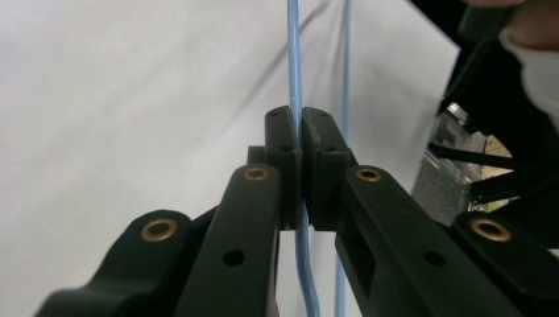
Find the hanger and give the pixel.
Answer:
(294, 79)

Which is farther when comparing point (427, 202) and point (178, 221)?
point (427, 202)

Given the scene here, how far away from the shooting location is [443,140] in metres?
1.383

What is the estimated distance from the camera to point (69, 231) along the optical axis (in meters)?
0.128

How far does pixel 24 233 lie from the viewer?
121 mm

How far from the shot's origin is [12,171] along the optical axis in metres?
0.127

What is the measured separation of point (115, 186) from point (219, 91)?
0.086 meters

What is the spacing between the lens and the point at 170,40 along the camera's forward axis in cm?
18.8

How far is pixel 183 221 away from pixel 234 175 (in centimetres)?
2.0

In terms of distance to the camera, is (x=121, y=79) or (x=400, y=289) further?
(x=121, y=79)

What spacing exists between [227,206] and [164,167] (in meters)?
0.104

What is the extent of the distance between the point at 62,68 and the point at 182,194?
3.67 inches

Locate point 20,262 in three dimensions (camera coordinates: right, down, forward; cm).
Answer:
(-10.7, 4.3, 11.8)

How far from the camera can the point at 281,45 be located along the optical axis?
23.1 cm

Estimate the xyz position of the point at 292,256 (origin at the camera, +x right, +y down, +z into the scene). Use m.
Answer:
(0.007, 0.058, 0.170)

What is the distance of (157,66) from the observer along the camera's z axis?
0.177m

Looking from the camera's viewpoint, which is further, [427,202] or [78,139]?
[427,202]

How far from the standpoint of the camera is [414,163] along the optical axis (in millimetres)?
248
